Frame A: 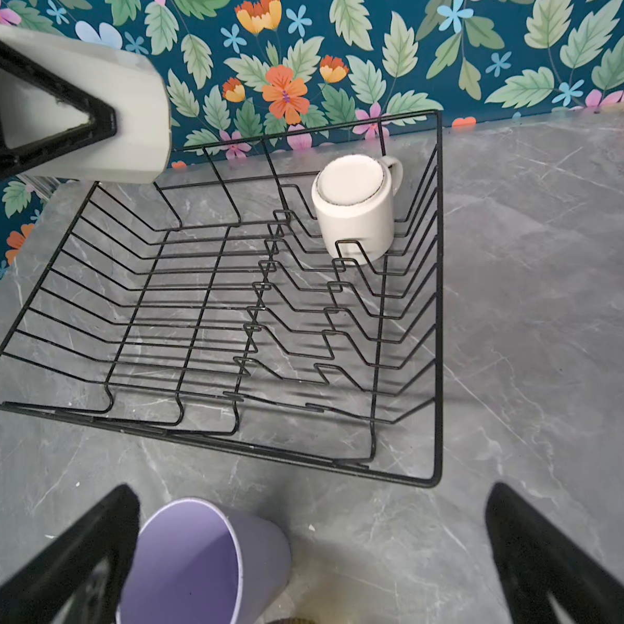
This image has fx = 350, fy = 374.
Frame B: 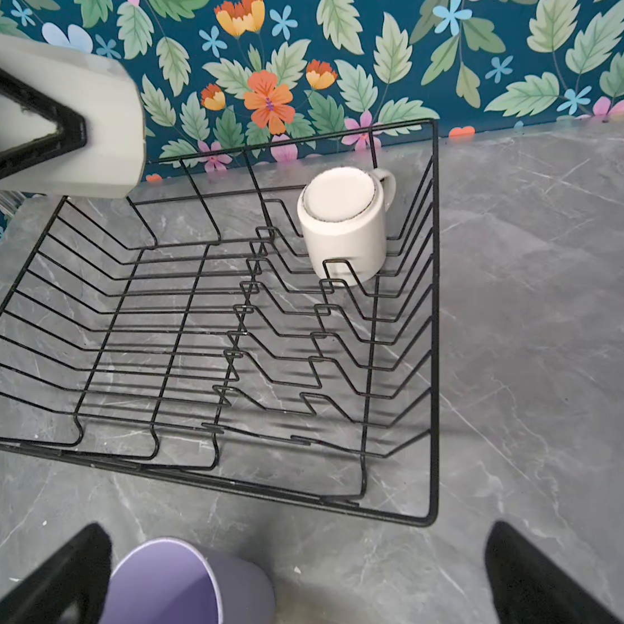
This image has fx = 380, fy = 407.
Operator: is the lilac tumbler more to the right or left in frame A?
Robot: left
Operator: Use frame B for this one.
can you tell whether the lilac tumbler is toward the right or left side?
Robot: left
